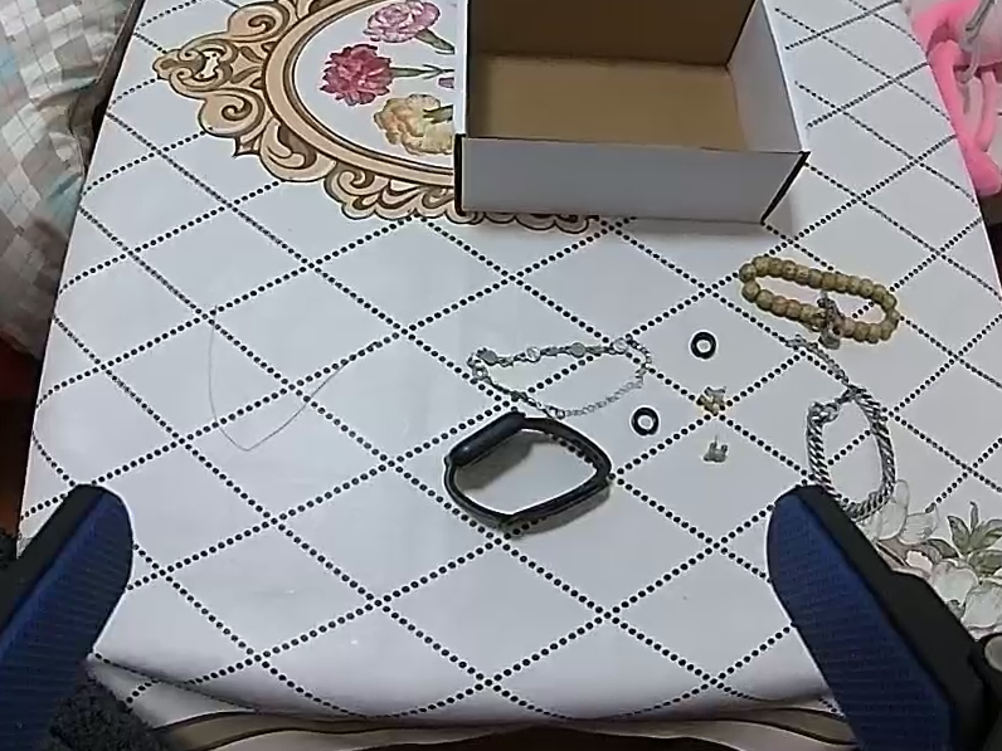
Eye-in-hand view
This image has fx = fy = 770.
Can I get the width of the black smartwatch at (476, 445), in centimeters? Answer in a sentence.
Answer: The black smartwatch at (476, 445) measures 6.8 centimeters across.
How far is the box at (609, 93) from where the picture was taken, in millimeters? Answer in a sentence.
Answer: From the lens, the box at (609, 93) is about 450 millimeters away.
